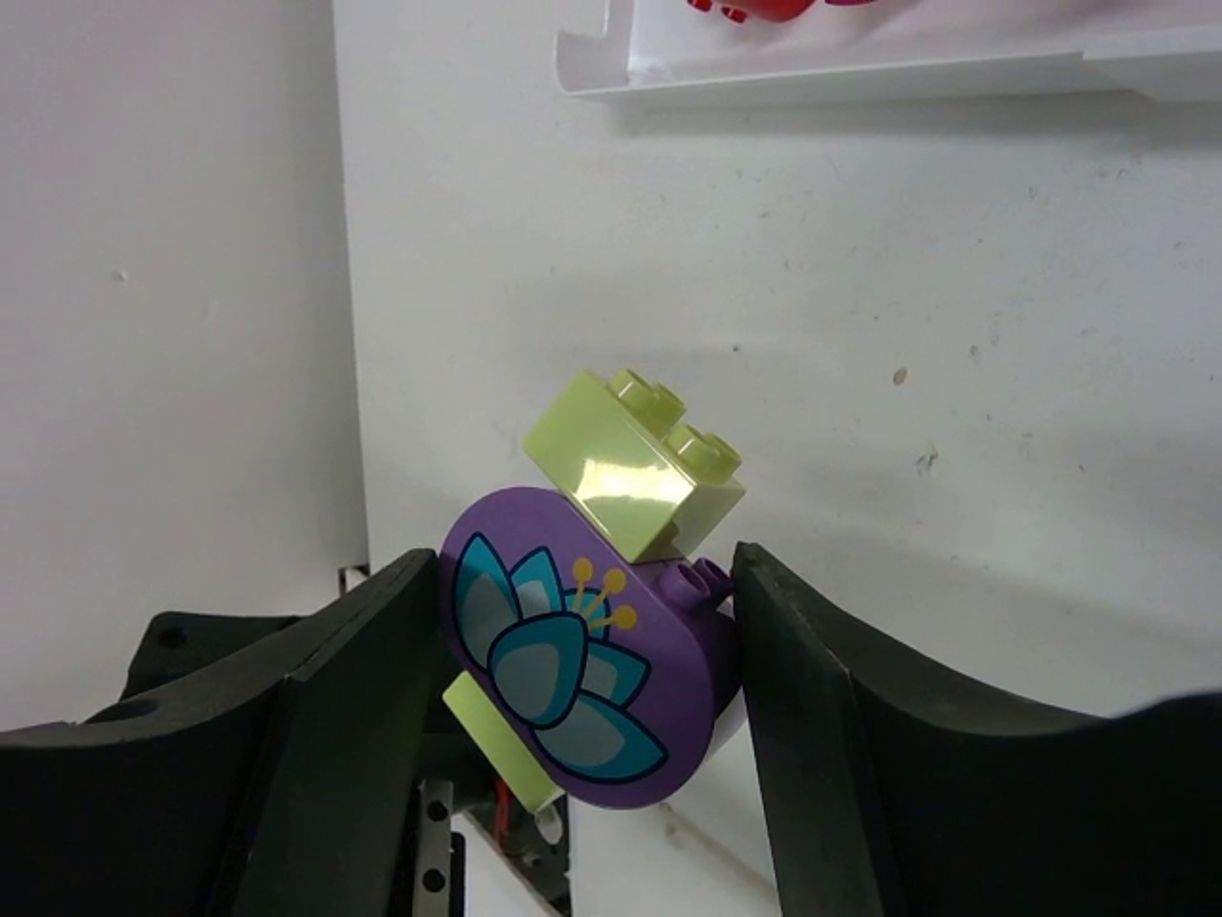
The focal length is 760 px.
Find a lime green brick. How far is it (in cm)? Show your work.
Position in the image: (652, 482)
Edges: (562, 395), (709, 532)
Apparent size = sqrt((709 - 562)^2 + (532 - 395)^2) = 201 px
Actual size ≈ 3.7 cm
Distance = focal length * actual size / apparent size = 760 * 3.7 / 201 = 14.0 cm
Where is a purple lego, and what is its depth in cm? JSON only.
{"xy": [604, 658], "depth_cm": 13.0}
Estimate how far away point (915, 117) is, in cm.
21.7
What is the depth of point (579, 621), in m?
0.132
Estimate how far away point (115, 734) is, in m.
0.060
